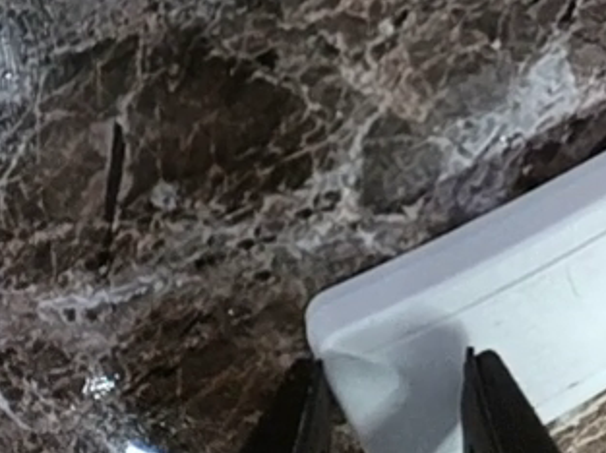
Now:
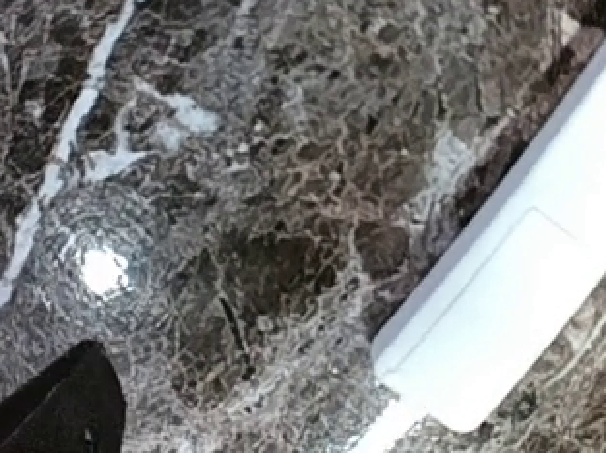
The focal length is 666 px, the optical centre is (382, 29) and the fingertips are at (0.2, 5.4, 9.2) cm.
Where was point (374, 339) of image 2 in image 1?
[317, 297]
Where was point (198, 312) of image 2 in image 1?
[70, 130]
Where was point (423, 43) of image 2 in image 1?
out of view
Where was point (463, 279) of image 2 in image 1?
[523, 268]
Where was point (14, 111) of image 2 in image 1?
out of view
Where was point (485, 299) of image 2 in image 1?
[538, 312]
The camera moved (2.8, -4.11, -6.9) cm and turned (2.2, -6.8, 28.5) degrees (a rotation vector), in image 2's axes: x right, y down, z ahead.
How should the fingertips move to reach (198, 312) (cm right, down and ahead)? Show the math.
Same point in image 1: (70, 130)
Lens distortion: too large to triangulate
Depth by eye ≈ 17.6 cm
Right of the camera ≈ -5.3 cm
Down from the camera ≈ 8.2 cm
From the fingertips = (right, down, depth) − fingertips = (-5.3, 8.2, 17.6) − (0.2, 5.4, 9.2) = (-5.5, 2.8, 8.4) cm
Between the fingers? no
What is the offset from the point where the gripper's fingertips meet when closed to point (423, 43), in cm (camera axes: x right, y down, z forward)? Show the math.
Same point in image 1: out of view, so can't triangulate
Depth by eye ≈ 19.0 cm
Right of the camera = (x − centre x) × depth ÷ focal length = (423 − 382) × 19.0 ÷ 666 = 1.2 cm
Down from the camera = (y − centre y) × depth ÷ focal length = (43 − 29) × 19.0 ÷ 666 = 0.4 cm
From the fingertips = (right, down, depth) − fingertips = (1.2, 0.4, 19.0) − (0.2, 5.4, 9.2) = (1.0, -5.0, 9.8) cm
Between the fingers? no
